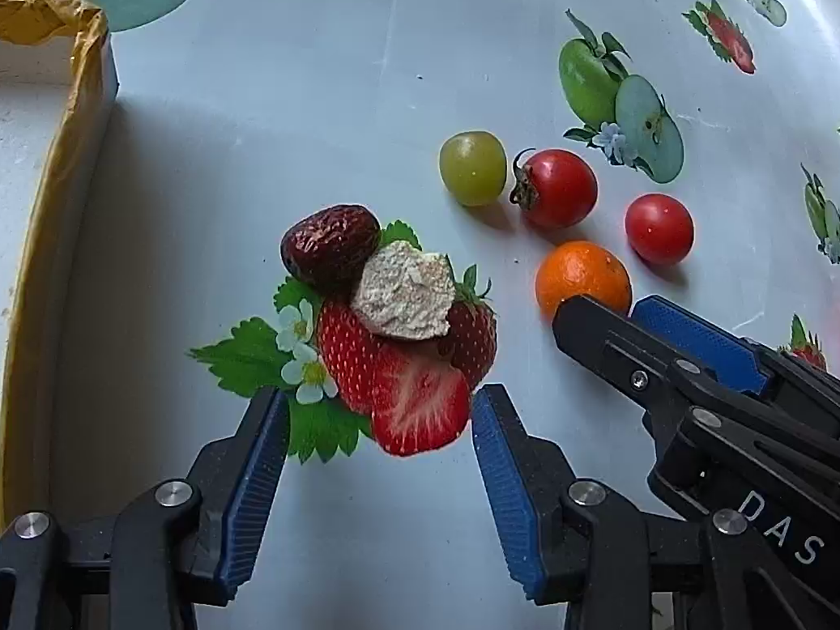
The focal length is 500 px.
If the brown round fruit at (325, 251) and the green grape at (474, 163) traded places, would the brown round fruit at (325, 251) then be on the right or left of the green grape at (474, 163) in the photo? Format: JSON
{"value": "right"}
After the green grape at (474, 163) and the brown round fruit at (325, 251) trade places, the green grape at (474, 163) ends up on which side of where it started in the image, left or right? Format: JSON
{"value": "left"}
